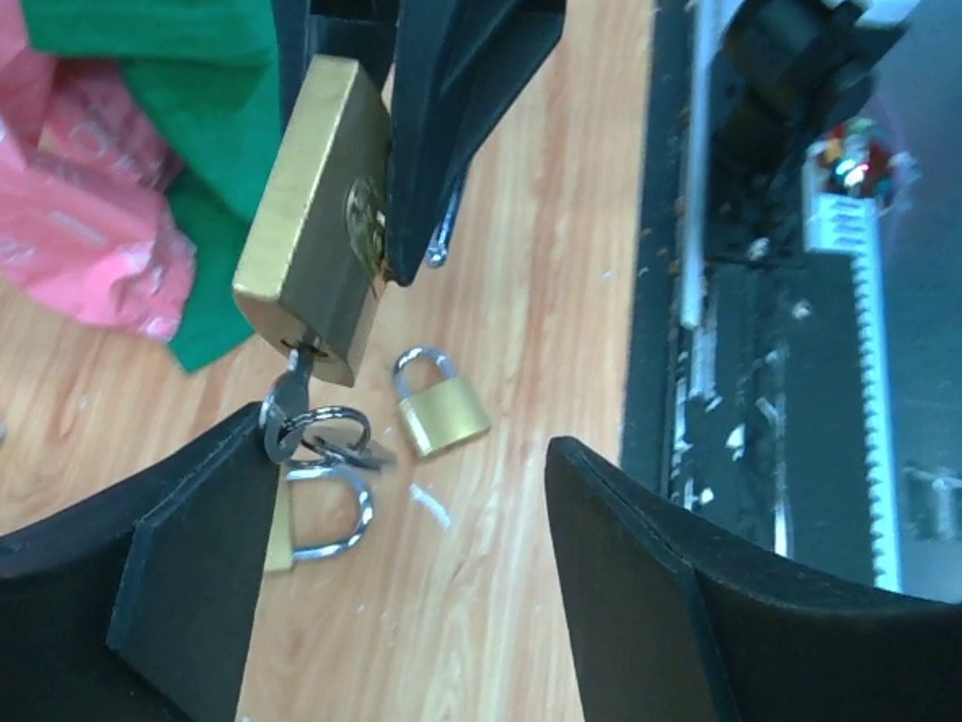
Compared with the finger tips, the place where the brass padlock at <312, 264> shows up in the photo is higher.
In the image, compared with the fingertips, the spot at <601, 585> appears lower.
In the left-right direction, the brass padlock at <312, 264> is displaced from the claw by 15 mm left.
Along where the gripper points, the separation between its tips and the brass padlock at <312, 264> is 5 mm.
